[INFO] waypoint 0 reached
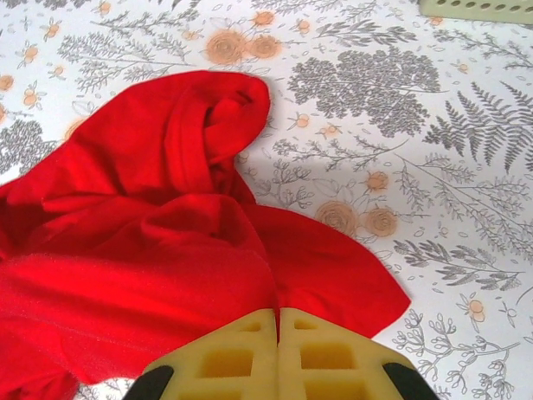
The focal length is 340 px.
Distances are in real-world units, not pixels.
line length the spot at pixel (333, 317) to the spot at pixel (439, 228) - 0.126 m
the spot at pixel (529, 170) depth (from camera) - 0.312 m
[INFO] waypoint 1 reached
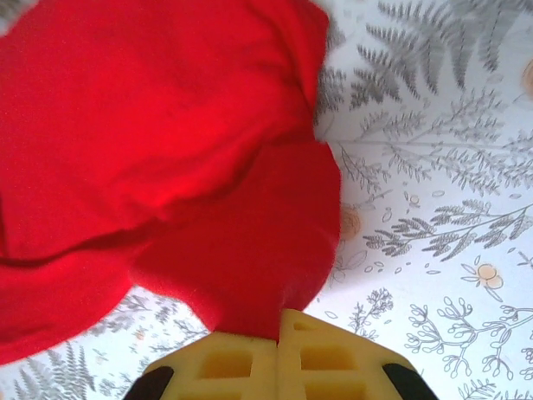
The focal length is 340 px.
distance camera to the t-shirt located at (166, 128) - 0.318 m
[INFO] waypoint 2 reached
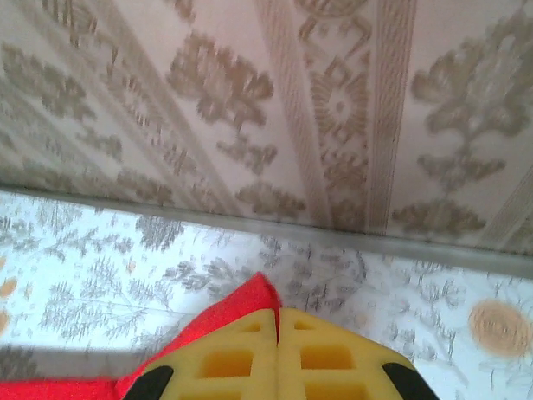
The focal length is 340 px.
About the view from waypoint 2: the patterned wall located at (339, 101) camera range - 0.185 m
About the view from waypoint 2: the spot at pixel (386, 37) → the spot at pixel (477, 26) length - 0.035 m
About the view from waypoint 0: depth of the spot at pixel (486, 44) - 0.352 m
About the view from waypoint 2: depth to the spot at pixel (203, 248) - 0.332 m
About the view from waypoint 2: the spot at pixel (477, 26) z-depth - 0.131 m
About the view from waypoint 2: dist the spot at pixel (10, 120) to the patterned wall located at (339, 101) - 0.298 m
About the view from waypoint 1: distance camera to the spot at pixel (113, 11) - 0.349 m
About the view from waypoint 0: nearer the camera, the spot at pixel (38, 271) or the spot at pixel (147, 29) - The spot at pixel (38, 271)
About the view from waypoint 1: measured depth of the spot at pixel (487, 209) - 0.228 m
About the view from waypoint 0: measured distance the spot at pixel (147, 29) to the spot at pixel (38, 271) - 0.303 m
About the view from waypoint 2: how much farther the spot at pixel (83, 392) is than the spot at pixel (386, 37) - 0.138 m
